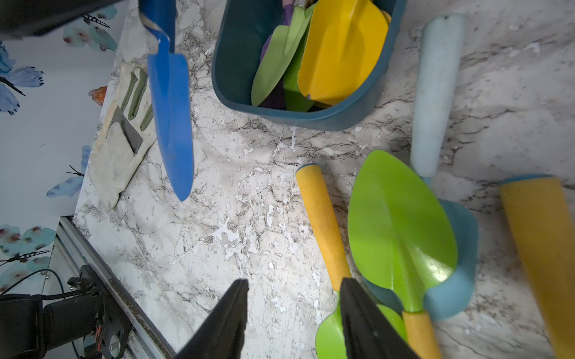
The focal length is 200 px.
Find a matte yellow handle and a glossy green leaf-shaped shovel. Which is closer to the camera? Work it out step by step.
Matte yellow handle: at (308, 175), depth: about 18.4 cm
Glossy green leaf-shaped shovel: at (402, 238), depth: about 15.4 cm
Comparison: 15.4 < 18.4
Answer: glossy green leaf-shaped shovel
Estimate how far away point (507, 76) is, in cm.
14.6
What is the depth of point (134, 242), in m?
0.351
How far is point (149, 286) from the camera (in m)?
0.318
